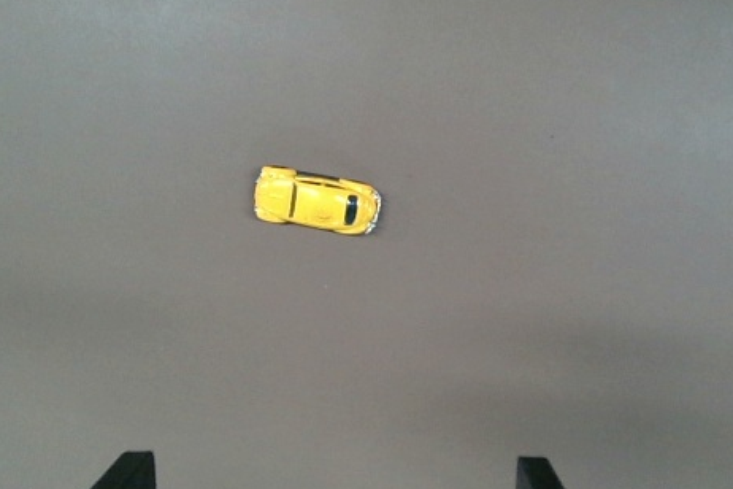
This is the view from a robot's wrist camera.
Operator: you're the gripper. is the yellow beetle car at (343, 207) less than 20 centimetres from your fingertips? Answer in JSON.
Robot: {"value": false}
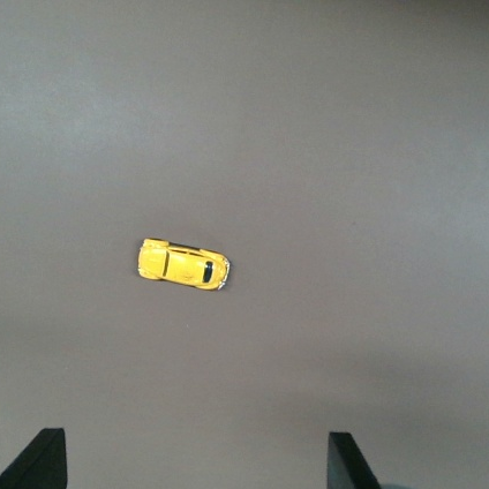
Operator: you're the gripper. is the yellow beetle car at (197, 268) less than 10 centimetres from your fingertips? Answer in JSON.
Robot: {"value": false}
